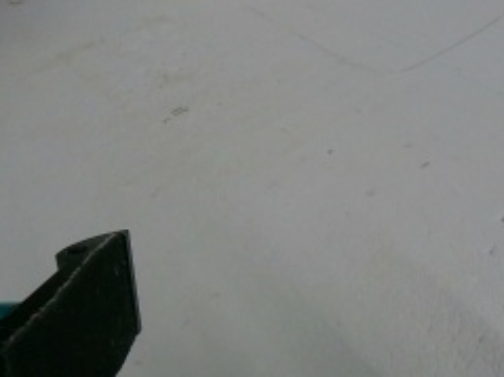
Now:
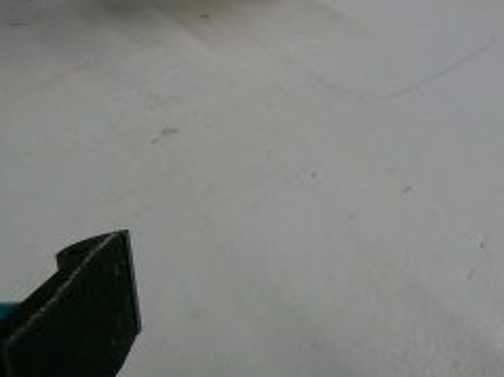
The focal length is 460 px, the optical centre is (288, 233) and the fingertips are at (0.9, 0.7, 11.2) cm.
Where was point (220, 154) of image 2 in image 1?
[233, 132]
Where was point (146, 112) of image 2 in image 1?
[155, 91]
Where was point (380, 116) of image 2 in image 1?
[395, 91]
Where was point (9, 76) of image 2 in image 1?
[13, 56]
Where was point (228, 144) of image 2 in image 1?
[241, 122]
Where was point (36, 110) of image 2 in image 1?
[42, 91]
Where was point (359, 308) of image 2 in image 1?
[380, 288]
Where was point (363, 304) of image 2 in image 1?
[384, 284]
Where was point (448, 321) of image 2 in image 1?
[472, 297]
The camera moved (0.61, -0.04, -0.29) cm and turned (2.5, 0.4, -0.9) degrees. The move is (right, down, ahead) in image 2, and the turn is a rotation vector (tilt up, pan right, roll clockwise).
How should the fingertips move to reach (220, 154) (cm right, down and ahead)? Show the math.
Same point in image 1: (233, 132)
Lens distortion: small
Without the rotation = (233, 132) rotated by (-2.5, -0.4, 0.9) degrees = (232, 152)
Parallax in x = 232 − 220 = 12 px
Pixels from centre = 232 − 288 = -56 px
Depth = (focal length × move right − pixels from centre × move ahead) / parallax = (460 × 0.61 − (-56) × (-0.29)) / 12 = (280.6 − 16.24) / 12 = 264.36 / 12 = 22.0 cm
Right of the camera = (x − centre x) × depth / focal length = (220 − 288) × 22.0 / 460 = -3.3 cm
Down from the camera = (y − centre y) × depth / focal length = (154 − 233) × 22.0 / 460 = -3.8 cm
Offset = (right, down, depth) − fingertips = (-3.3, -3.8, 22.0) − (0.9, 0.7, 11.2) = (-4.2, -4.5, 10.8) cm
Between the fingers? no
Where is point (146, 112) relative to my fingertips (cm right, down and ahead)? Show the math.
Same point in image 1: (155, 91)
Lens distortion: small
Without the rotation = (155, 91) rotated by (-2.5, -0.4, 0.9) degrees = (155, 110)
Parallax in x = 155 − 146 = 9 px, too small to triangulate
Depth by eye ≈ 25.6 cm
Right of the camera = (x − centre x) × depth / focal length = (146 − 288) × 25.6 / 460 = -7.9 cm
Down from the camera = (y − centre y) × depth / focal length = (112 − 233) × 25.6 / 460 = -6.7 cm
Offset = (right, down, depth) − fingertips = (-7.9, -6.7, 25.6) − (0.9, 0.7, 11.2) = (-8.8, -7.4, 14.4) cm
Between the fingers? no
